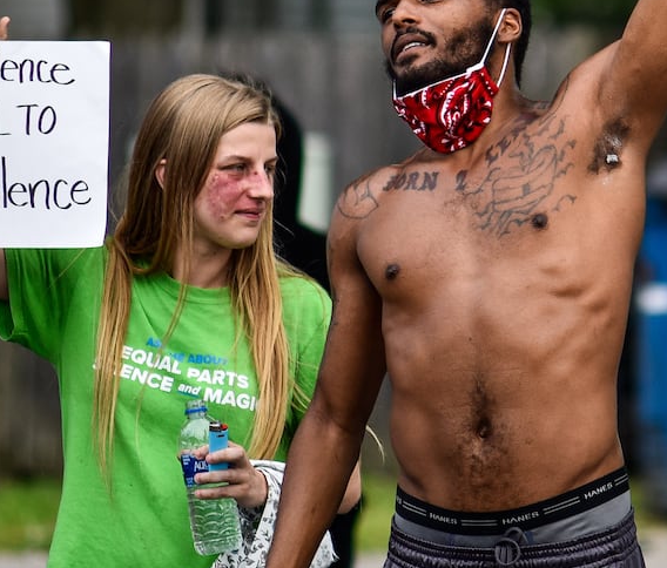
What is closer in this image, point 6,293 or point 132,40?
point 6,293

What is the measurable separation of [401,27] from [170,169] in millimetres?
813

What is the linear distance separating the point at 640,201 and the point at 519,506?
584mm

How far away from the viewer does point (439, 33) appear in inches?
292

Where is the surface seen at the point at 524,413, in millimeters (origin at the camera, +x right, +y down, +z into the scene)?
(312, 212, 7167)

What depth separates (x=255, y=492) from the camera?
7.66 m

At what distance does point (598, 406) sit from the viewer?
7220 millimetres

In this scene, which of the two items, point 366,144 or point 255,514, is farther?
point 366,144

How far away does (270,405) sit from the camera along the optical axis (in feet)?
26.2

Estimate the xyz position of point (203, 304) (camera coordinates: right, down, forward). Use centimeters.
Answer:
(-24, 4, 809)

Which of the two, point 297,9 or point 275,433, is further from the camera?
point 297,9

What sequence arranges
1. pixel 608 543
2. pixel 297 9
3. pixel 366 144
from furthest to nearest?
pixel 297 9 → pixel 366 144 → pixel 608 543

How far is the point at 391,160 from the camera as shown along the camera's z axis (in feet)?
76.7

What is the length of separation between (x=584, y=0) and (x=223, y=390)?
128 feet

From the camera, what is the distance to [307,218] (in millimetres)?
11789

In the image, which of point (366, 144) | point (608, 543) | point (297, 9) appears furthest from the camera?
point (297, 9)

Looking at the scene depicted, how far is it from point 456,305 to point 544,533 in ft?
1.39

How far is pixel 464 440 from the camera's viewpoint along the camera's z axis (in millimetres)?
7247

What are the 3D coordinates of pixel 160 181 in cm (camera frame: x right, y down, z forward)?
(-32, -19, 816)

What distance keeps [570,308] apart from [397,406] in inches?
18.7

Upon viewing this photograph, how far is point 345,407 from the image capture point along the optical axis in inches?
304

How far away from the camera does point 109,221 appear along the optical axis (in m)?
10.1

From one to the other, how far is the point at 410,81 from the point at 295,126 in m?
3.74
